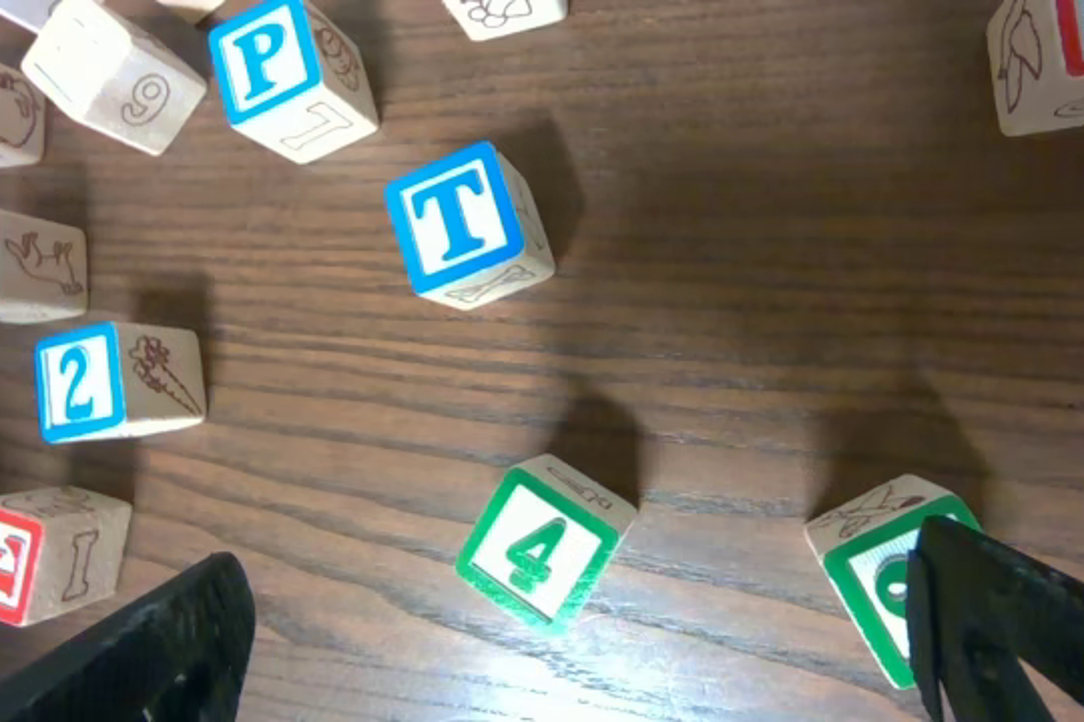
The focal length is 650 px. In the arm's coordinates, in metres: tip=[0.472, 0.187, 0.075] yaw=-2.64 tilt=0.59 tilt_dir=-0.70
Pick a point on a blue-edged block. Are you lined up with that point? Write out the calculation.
Blue-edged block: pixel (462, 209)
Spot straight below the gripper: (616, 542)
Gap right in the image ≈ -0.036 m
Gap up in the image ≈ 0.077 m
Image right, in the arm's axes = (cos(yaw), sin(yaw)) = (cos(-2.64), sin(-2.64)) = (-0.877, -0.481)
Image up, in the arm's axes = (-sin(yaw), cos(yaw)) = (0.481, -0.877)
Move = gap right × image right + gap up × image up = -0.036 × (-0.877, -0.481) + 0.077 × (0.481, -0.877) = (0.069, -0.050) m
Target = tip + move = (0.472, 0.187) + (0.069, -0.050) = (0.541, 0.137) m
Length of the move = √(0.069² + (-0.050)²) = 0.085 m
Lined up (within 0.02 m)? 0.085 ≥ 0.02, so no
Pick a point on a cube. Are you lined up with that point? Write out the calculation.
Cube: pixel (543, 542)
Spot straight below the gripper: (616, 542)
Gap right in the image ≈ -0.016 m
Gap up in the image ≈ 0.000 m
Image right, in the arm's axes = (cos(yaw), sin(yaw)) = (cos(-2.64), sin(-2.64)) = (-0.877, -0.481)
Image up, in the arm's axes = (-sin(yaw), cos(yaw)) = (0.481, -0.877)
Move = gap right × image right + gap up × image up = -0.016 × (-0.877, -0.481) + 0.000 × (0.481, -0.877) = (0.014, 0.008) m
Target = tip + move = (0.472, 0.187) + (0.014, 0.008) = (0.486, 0.195) m
Length of the move = √(0.014² + 0.008²) = 0.016 m
Lined up (within 0.02 m)? 0.016 < 0.02, so yes
